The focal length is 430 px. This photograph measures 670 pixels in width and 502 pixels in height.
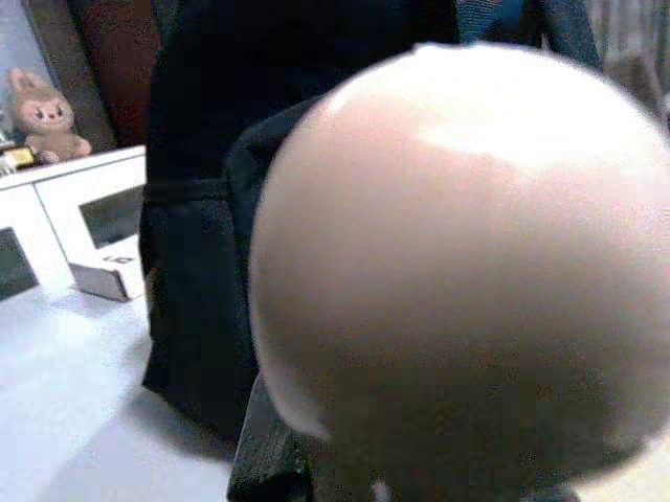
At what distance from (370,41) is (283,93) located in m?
0.05

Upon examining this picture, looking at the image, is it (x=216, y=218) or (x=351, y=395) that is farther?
(x=216, y=218)

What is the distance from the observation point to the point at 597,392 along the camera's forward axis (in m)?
0.06

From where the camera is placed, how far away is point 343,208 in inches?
2.28

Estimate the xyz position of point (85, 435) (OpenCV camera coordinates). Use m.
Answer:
(-0.189, 0.138, 0.318)

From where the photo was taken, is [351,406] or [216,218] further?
[216,218]

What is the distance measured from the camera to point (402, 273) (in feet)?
0.18

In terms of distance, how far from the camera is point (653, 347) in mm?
62

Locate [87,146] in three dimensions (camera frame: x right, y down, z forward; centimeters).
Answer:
(-64.4, -26.8, 109.3)

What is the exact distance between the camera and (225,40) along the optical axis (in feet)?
0.74

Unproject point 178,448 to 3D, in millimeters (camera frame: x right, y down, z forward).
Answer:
(-108, 134, 289)

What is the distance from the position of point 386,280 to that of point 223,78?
0.21 m

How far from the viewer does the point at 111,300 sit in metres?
0.57

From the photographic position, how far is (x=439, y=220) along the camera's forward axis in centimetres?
5.2

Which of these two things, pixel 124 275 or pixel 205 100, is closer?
pixel 205 100

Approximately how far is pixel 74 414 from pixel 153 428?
0.09 m

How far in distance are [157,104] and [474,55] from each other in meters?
0.24

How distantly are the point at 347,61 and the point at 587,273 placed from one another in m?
0.19

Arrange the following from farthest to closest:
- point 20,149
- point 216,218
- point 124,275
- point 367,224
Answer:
point 20,149 → point 124,275 → point 216,218 → point 367,224

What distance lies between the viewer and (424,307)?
0.174 ft

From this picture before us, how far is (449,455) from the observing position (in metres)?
0.06

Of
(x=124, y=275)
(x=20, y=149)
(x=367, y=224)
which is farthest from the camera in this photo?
(x=20, y=149)

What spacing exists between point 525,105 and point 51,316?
640 millimetres
